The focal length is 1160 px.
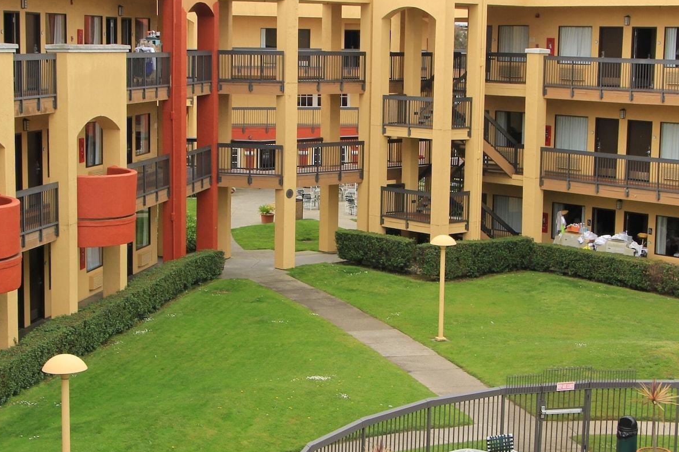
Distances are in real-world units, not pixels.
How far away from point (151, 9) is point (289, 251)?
9770 millimetres

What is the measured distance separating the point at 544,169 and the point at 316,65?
30.8ft

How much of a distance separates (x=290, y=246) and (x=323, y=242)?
4.02m

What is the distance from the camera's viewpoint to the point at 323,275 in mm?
40462

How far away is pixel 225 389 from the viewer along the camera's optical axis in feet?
85.7

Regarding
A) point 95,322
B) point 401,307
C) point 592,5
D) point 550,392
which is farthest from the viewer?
point 592,5

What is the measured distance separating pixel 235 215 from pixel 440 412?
34967mm

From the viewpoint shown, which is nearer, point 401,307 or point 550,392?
point 550,392

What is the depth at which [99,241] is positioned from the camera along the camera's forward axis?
3132cm

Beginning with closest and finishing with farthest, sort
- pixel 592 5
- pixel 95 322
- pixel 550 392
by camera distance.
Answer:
pixel 550 392
pixel 95 322
pixel 592 5

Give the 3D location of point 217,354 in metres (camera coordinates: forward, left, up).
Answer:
(29.56, 3.11, -3.28)

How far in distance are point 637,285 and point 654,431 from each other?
16291mm

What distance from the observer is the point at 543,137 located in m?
43.6

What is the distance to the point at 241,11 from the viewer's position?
195 feet

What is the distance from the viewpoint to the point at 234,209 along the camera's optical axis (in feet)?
193

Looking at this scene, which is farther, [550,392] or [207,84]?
[207,84]

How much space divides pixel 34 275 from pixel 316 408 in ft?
38.8

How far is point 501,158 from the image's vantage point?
43897mm

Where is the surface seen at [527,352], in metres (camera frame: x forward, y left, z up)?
(29.78, -4.78, -3.23)

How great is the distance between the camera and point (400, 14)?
44314 mm

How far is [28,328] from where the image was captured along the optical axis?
32145 mm

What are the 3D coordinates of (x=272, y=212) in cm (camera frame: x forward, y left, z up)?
(5348, 311, 62)

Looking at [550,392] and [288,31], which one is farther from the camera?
[288,31]
